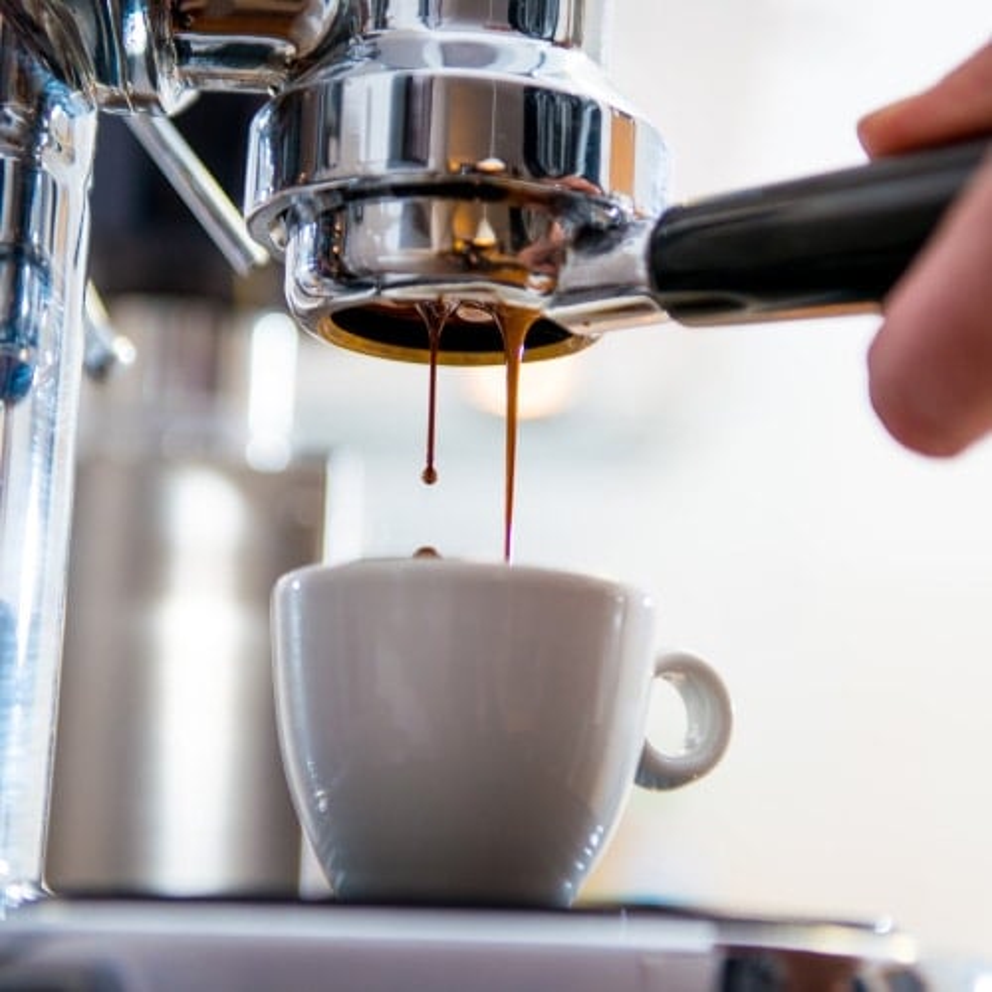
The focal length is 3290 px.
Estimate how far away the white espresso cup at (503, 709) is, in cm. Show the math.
Endpoints: (278, 729), (731, 729)
Physical size ≈ 6.9 cm
Size in pixels = 731 − 278 = 453 px
Depth = focal length × physical size ÷ size in pixels = 3290 × 6.9 ÷ 453 = 50.1 cm
